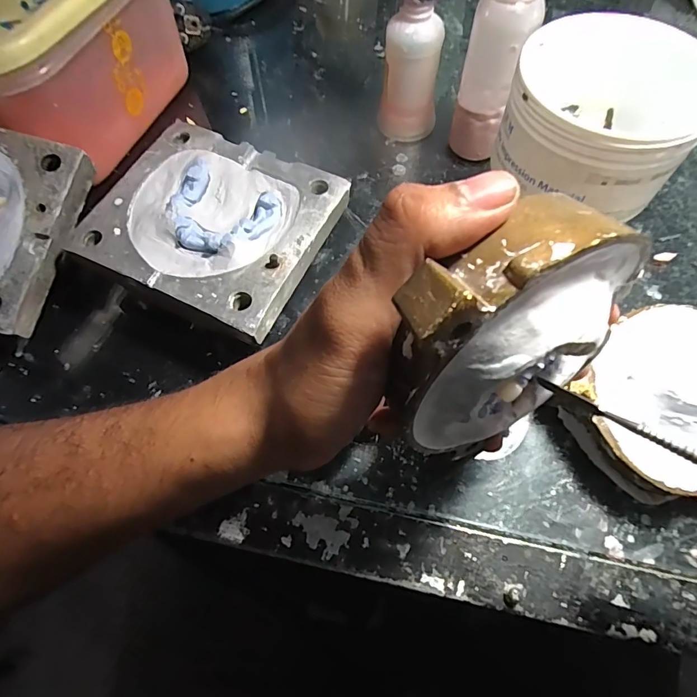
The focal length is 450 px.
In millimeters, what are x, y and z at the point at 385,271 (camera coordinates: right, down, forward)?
(10, -21, 122)

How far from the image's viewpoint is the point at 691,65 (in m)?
0.218

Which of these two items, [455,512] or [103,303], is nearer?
[455,512]

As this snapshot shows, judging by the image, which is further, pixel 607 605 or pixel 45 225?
pixel 45 225

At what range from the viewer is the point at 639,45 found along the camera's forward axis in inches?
8.90

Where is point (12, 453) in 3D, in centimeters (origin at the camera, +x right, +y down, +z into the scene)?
(-13.1, 4.1, 17.5)

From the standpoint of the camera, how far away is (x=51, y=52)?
236mm

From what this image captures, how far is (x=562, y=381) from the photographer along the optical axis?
172mm

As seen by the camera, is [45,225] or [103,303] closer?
[45,225]

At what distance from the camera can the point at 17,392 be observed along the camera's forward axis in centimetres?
26.3

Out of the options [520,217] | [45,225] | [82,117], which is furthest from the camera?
[82,117]

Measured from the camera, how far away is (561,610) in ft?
0.689

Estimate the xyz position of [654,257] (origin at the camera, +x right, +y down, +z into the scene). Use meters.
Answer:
(0.198, -0.059, 0.289)

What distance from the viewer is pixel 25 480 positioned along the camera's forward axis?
167 mm

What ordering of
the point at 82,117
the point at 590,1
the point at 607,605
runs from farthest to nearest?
the point at 590,1 → the point at 82,117 → the point at 607,605

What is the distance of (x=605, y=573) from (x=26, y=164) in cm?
37.5

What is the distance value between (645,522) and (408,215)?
0.210 meters

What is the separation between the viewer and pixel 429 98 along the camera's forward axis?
31.5 cm

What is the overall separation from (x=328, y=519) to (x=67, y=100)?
28.1 centimetres

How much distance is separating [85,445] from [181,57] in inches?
12.28

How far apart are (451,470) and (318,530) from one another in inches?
2.99

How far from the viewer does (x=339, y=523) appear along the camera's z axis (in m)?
0.227

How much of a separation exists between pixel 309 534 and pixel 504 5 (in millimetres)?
300
